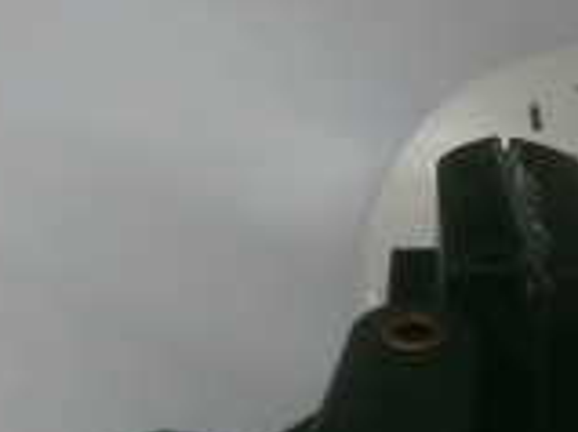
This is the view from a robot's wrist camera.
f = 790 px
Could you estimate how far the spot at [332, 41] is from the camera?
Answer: 20.4 cm.
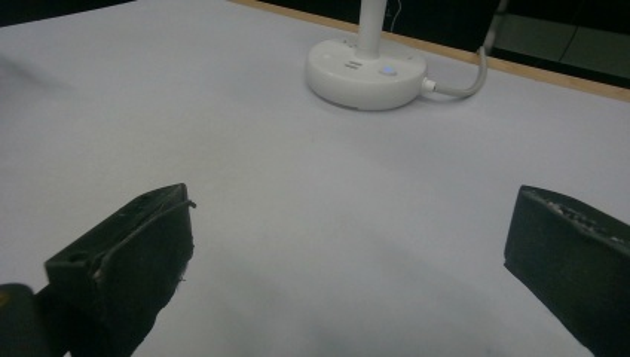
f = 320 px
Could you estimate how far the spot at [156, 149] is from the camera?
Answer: 24.3 cm.
